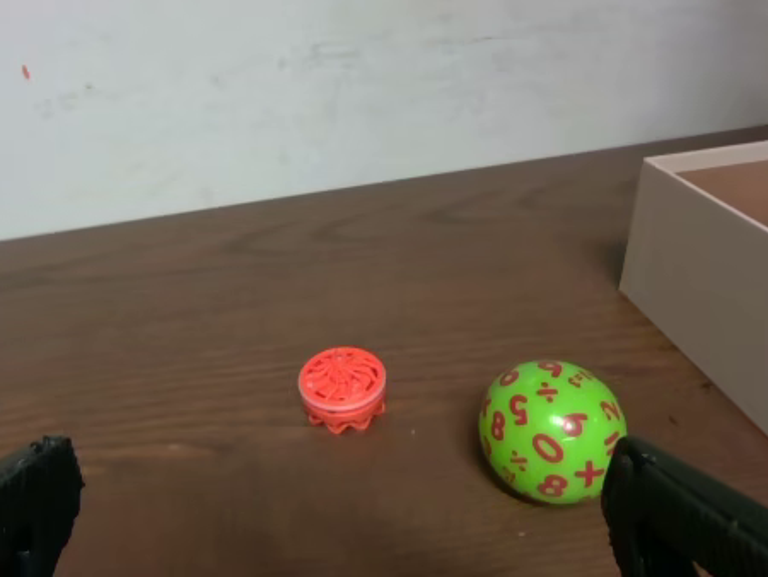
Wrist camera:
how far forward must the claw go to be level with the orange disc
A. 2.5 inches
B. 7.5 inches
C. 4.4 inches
B. 7.5 inches
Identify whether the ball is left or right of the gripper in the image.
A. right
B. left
A. right
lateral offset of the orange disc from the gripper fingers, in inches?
0.2 inches to the right
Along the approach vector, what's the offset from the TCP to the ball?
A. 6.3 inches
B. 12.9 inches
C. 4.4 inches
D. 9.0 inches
C. 4.4 inches
